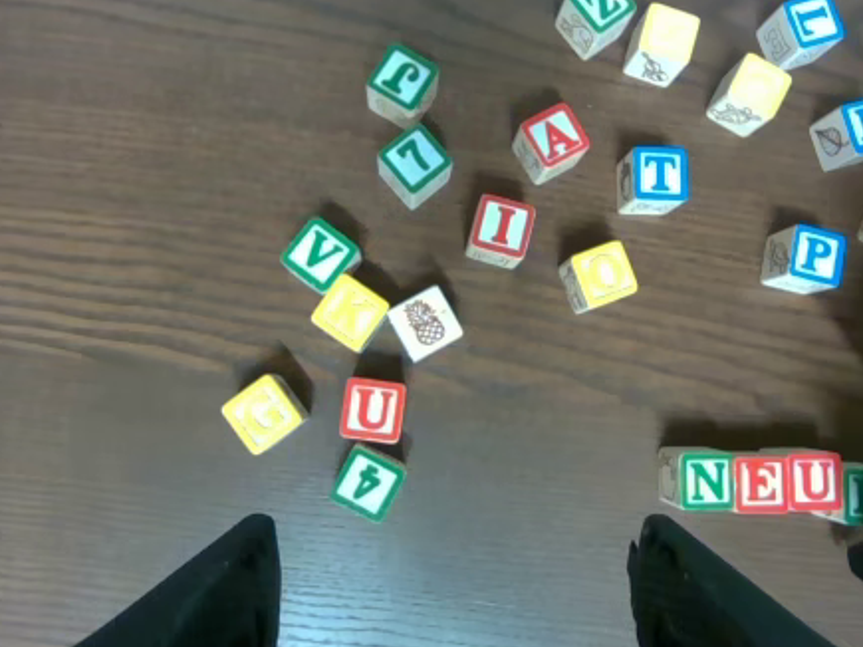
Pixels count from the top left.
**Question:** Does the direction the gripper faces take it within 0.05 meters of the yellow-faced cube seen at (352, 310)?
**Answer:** No

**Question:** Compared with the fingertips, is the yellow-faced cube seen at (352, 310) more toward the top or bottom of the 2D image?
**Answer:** Top

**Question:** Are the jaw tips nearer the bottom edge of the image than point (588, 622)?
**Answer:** No

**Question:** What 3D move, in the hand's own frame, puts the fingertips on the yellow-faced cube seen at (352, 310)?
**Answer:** Left: 0.051 meters, down: 0.068 meters, forward: 0.230 meters

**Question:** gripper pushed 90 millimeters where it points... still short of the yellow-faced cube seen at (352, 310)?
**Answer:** Yes

